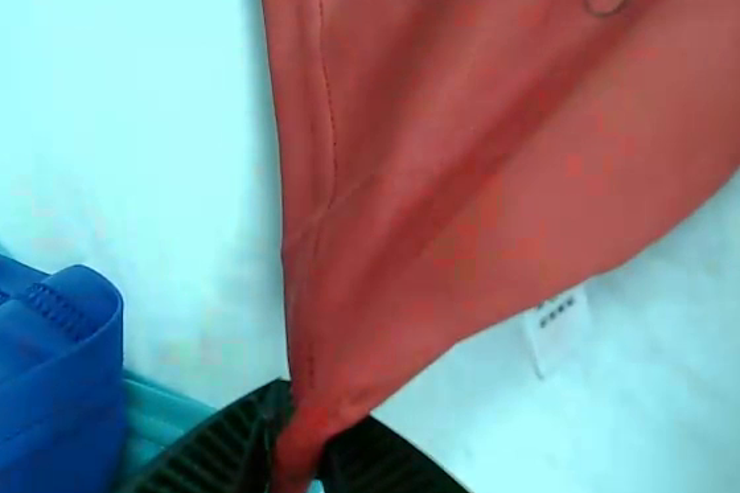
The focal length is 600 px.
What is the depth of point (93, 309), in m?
0.158
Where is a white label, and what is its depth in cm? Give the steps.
Location: (558, 327)
Endpoints: (529, 339), (591, 322)
Apparent size = √((591 - 529)² + (339 - 322)²) = 64 px
True size ≈ 1.6 cm
Depth = focal length · true size / apparent size = 600 · 1.6 / 64 = 15.0 cm
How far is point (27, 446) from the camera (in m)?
0.147
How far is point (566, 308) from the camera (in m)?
0.159
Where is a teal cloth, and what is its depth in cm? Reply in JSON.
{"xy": [161, 414], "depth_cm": 18.2}
